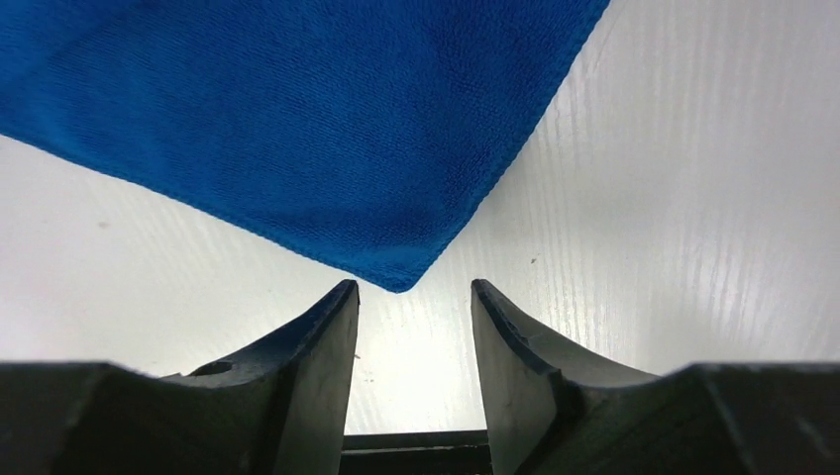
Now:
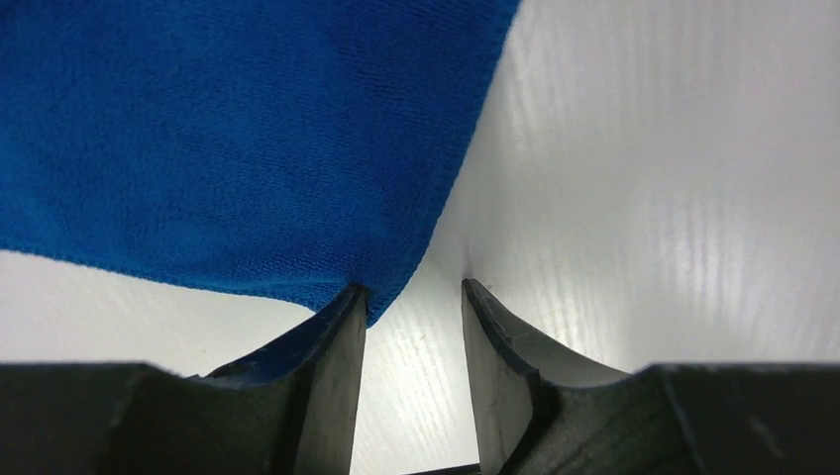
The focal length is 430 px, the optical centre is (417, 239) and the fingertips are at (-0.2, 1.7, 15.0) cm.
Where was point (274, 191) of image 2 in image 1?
[354, 158]
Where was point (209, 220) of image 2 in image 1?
[293, 175]
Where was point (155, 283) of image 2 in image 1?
[231, 225]
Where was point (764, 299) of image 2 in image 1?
[780, 300]
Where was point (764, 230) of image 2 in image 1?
[787, 236]
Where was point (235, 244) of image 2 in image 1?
[310, 200]
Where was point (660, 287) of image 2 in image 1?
[684, 282]
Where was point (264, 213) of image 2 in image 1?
[341, 176]
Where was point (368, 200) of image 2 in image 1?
[433, 177]
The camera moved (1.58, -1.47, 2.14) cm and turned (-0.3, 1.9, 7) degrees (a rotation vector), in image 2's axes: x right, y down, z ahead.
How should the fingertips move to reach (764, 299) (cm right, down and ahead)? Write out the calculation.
Match in image 1: (780, 300)
Lens distortion: small
Without the rotation = (780, 300) rotated by (0.3, -1.9, -7) degrees = (761, 253)
Disparity in y = 253 − 299 = -46 px
Pixels from centre = 253 − 239 = 14 px
Depth = (focal length × move down − pixels from centre × move ahead) ÷ disparity = (430 × (-1.47) − 14 × 2.14) ÷ (-46) = (-632.1 − 29.96) ÷ (-46) = -662.06 ÷ (-46) = 14.4 cm
Right of the camera ≈ 11.8 cm
Down from the camera ≈ 2.0 cm
Offset = (right, down, depth) − fingertips = (11.8, 2.0, 14.4) − (-0.2, 1.7, 15.0) = (12.0, 0.3, -0.6) cm
Between the fingers? no
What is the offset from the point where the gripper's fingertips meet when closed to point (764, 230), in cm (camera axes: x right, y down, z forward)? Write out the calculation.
Match in image 1: (787, 236)
Lens distortion: small
Without the rotation = (787, 236) rotated by (0.3, -1.9, -7) degrees = (760, 191)
Disparity in y = 191 − 230 = -39 px
Pixels from centre = 191 − 239 = -48 px
Depth = (focal length × move down − pixels from centre × move ahead) ÷ disparity = (430 × (-1.47) − (-48) × 2.14) ÷ (-39) = (-632.1 − (-102.72)) ÷ (-39) = -529.38 ÷ (-39) = 13.6 cm
Right of the camera = (x − centre x) × depth ÷ focal length = (764 − 417) × 13.6 ÷ 430 = 11.0 cm
Down from the camera = (y − centre y) × depth ÷ focal length = (230 − 239) × 13.6 ÷ 430 = -0.3 cm
Offset = (right, down, depth) − fingertips = (11.0, -0.3, 13.6) − (-0.2, 1.7, 15.0) = (11.2, -2.0, -1.4) cm
Between the fingers? no
